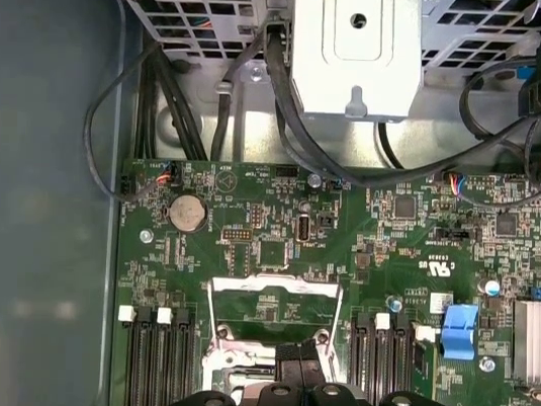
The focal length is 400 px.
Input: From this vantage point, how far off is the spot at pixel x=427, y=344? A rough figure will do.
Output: 8 in
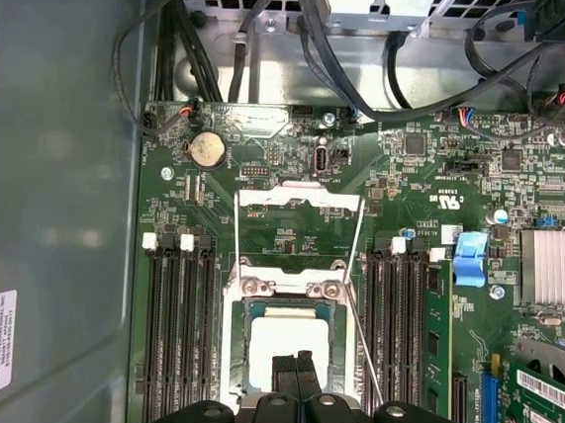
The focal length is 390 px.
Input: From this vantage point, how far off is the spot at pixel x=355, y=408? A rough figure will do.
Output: 4 in
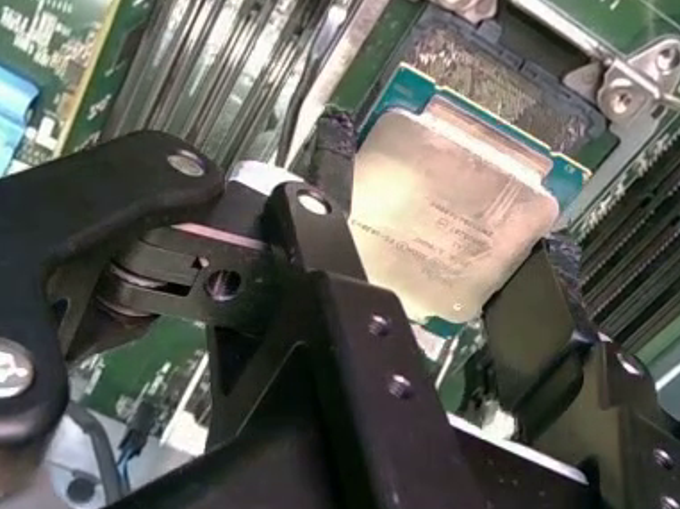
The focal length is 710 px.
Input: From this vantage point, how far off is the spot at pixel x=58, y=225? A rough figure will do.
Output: 3 in
